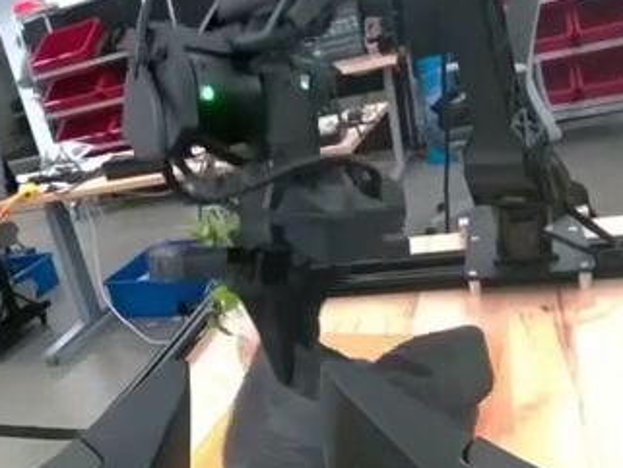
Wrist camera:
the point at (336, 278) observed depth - 17.1 inches
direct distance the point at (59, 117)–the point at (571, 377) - 193.8 inches
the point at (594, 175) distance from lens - 144.0 inches
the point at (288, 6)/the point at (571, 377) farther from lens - The point at (571, 377)
